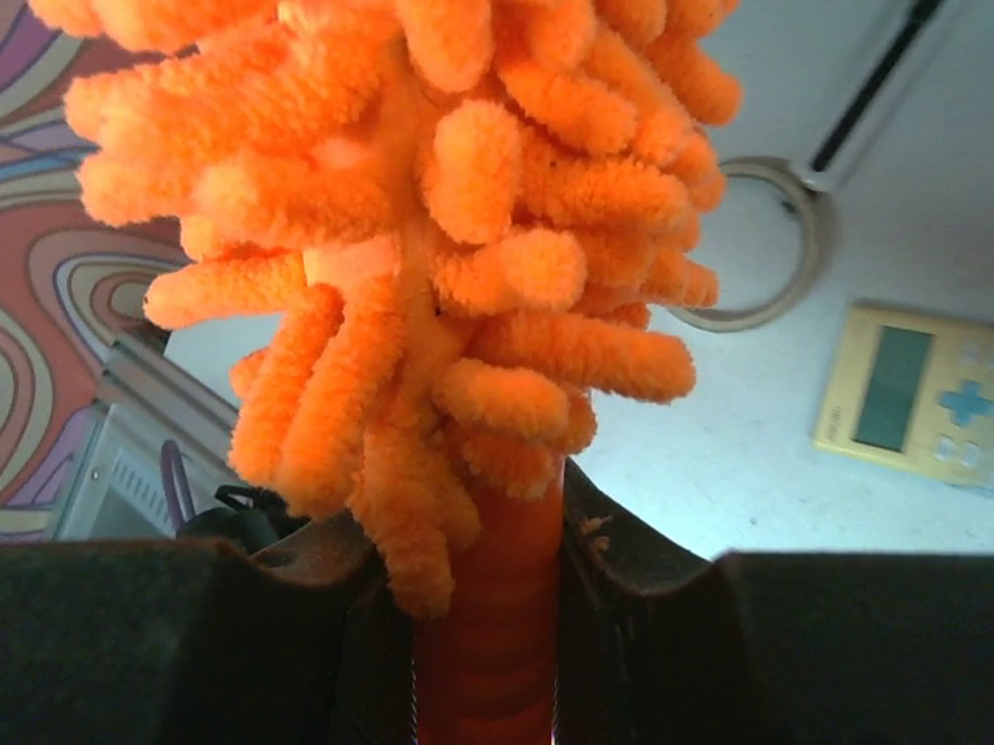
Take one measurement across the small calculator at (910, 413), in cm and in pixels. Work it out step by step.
True size ~ 7.5 cm
Edge pixels: (902, 467), (927, 316)
Size in pixels = sqrt((927 - 902)**2 + (467 - 316)**2) = 153 px
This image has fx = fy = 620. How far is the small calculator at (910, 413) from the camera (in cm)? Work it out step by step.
Distance from the camera = focal length * true size / size in pixels = 620 * 7.5 / 153 = 30.4 cm
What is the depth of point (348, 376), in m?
0.070
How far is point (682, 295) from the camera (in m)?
0.095
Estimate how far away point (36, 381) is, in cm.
52.0
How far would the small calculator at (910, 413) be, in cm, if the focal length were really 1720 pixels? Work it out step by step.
Distance from the camera = focal length * true size / size in pixels = 1720 * 7.5 / 153 = 84.3 cm
